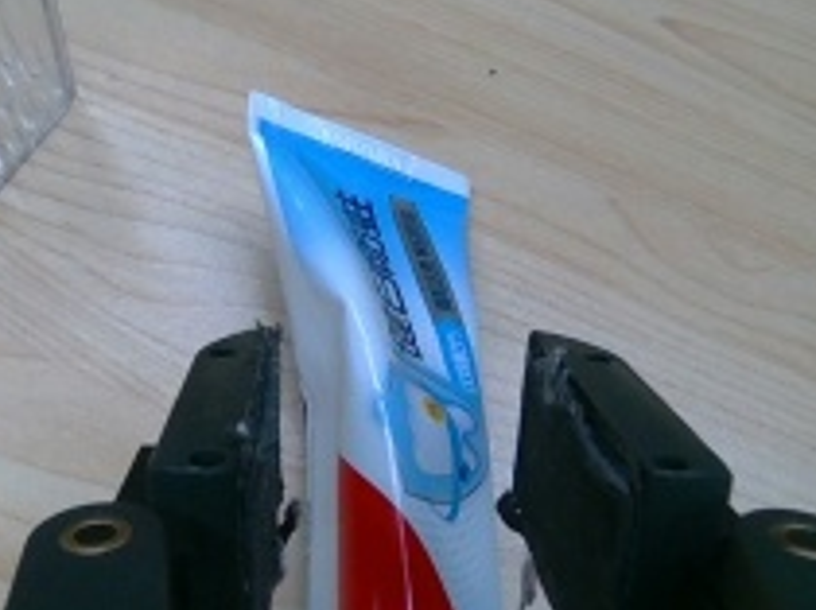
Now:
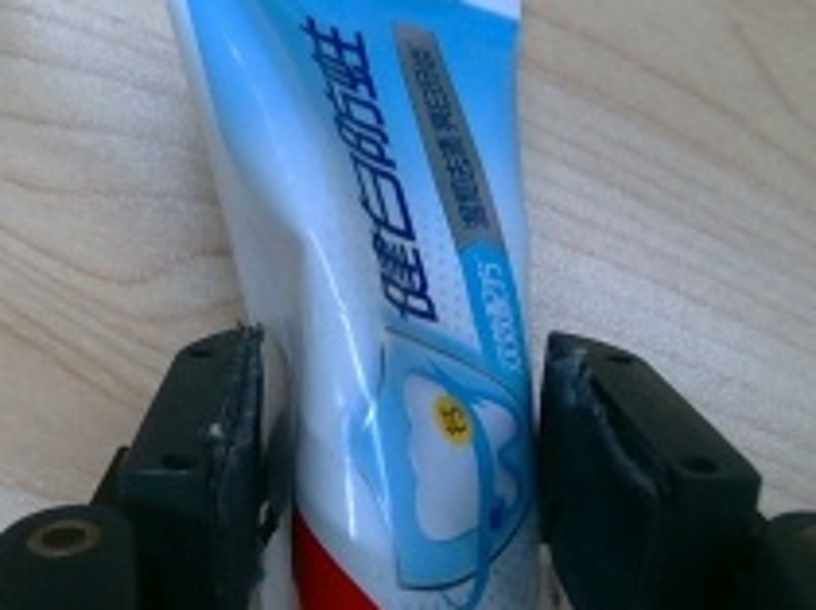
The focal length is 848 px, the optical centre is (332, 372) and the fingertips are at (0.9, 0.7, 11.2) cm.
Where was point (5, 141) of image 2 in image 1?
[131, 271]
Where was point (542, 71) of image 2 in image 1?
[485, 228]
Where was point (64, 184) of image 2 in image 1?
[169, 297]
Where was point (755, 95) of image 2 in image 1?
[628, 242]
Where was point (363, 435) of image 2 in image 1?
[377, 414]
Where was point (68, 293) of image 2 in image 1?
[171, 366]
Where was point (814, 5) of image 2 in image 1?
[663, 188]
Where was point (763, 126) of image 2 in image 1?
[635, 261]
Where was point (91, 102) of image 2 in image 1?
[189, 248]
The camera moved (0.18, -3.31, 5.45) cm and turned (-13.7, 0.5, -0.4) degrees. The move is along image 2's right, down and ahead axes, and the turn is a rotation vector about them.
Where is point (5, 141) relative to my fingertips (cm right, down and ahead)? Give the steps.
In image 1: (131, 271)
Lens distortion: small
With the camera's turn undone = (131, 271) rotated by (13.7, -0.5, 0.4) degrees = (112, 53)
Parallax in x = 112 - 5 = 107 px
Pixels from centre = 112 - 332 = -220 px
Depth = (focal length * move right - pixels from centre * move ahead) / parallax = (848 * 0.18 - (-220) * 5.45) / 107 = (152.64 - (-1199)) / 107 = 1351.64 / 107 = 12.6 cm
Right of the camera = (x - centre x) * depth / focal length = (5 - 332) * 12.6 / 848 = -4.9 cm
Down from the camera = (y - centre y) * depth / focal length = (141 - 372) * 12.6 / 848 = -3.4 cm
From the fingertips = (right, down, depth) - fingertips = (-4.9, -3.4, 12.6) - (0.9, 0.7, 11.2) = (-5.8, -4.1, 1.4) cm
Between the fingers? no
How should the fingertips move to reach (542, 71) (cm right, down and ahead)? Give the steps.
In image 1: (485, 228)
Lens distortion: small
With the camera's turn undone = (485, 228) rotated by (13.7, -0.5, 0.4) degrees = (490, 8)
Parallax in y = 8 - 71 = -63 px
Pixels from centre = 8 - 372 = -364 px
Depth = (focal length * move down - pixels from centre * move ahead) / parallax = (848 * (-3.31) - (-364) * 5.45) / (-63) = (-2806.88 - (-1983.8)) / (-63) = -823.08 / (-63) = 13.1 cm
Right of the camera = (x - centre x) * depth / focal length = (542 - 332) * 13.1 / 848 = 3.2 cm
Down from the camera = (y - centre y) * depth / focal length = (71 - 372) * 13.1 / 848 = -4.6 cm
From the fingertips = (right, down, depth) - fingertips = (3.2, -4.6, 13.1) - (0.9, 0.7, 11.2) = (2.3, -5.3, 1.9) cm
Between the fingers? no
